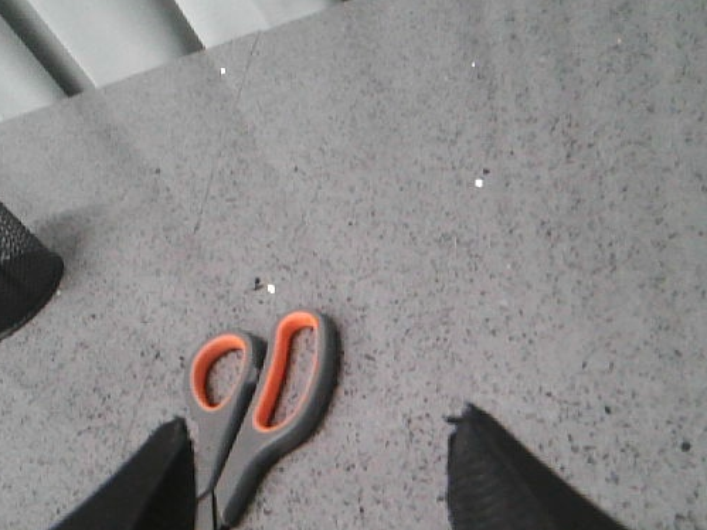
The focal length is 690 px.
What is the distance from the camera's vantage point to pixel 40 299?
44.1 centimetres

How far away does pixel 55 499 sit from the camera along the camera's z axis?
0.32 metres

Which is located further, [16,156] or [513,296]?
[16,156]

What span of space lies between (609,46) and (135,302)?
0.998ft

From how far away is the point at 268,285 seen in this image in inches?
14.53

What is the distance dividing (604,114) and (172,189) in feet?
0.91

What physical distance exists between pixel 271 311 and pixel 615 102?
0.20 m

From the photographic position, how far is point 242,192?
43.8 centimetres

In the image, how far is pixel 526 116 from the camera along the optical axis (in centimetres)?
37.8

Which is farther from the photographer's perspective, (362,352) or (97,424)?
(97,424)

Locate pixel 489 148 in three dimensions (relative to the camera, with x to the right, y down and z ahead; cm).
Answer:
(7.2, -6.2, 37.3)

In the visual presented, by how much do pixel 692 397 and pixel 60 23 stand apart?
576mm

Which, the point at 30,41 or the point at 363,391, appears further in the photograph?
the point at 30,41

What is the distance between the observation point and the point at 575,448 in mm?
246

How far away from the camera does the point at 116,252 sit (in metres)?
0.45

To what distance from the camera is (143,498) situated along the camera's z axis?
8.5cm

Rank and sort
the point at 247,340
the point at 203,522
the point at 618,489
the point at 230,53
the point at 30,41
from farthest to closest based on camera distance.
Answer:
1. the point at 30,41
2. the point at 230,53
3. the point at 247,340
4. the point at 203,522
5. the point at 618,489

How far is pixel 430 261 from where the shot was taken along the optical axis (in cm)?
33.4

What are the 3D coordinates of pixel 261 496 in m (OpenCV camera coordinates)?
(-0.038, 0.095, 0.283)

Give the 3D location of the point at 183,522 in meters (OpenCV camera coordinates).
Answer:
(-0.024, 0.037, 0.099)

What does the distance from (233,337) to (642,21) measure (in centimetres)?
28.1

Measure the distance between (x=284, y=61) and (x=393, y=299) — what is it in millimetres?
278

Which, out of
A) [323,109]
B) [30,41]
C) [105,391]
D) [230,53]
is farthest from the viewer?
[30,41]
